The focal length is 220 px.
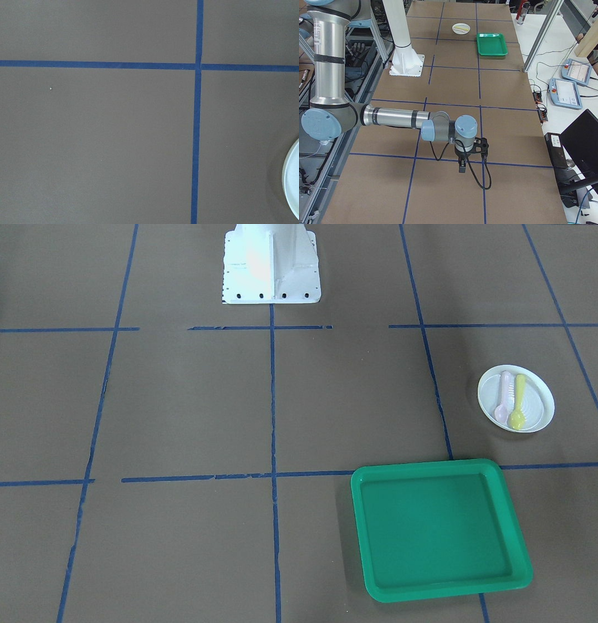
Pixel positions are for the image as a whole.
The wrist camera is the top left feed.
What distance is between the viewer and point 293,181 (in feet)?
1.13

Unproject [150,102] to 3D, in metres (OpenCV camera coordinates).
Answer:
(0.002, -0.018, 0.343)

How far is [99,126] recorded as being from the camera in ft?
1.14

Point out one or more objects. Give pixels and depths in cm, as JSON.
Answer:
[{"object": "plate", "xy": [294, 186], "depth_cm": 34.4}]

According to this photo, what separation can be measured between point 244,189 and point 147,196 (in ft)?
0.52

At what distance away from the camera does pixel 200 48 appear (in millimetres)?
338

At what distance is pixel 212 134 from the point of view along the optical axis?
34.5cm

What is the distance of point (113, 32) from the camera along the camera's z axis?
33.8cm

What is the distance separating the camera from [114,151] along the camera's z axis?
348 mm

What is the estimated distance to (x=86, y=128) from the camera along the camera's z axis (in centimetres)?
34.7

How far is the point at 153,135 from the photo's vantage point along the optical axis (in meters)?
0.35

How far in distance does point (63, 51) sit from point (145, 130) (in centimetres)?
17.8

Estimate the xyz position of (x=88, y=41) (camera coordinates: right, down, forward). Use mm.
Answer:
(-96, -112, 339)

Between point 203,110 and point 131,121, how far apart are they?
0.12m

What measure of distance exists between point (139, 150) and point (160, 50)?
161 millimetres
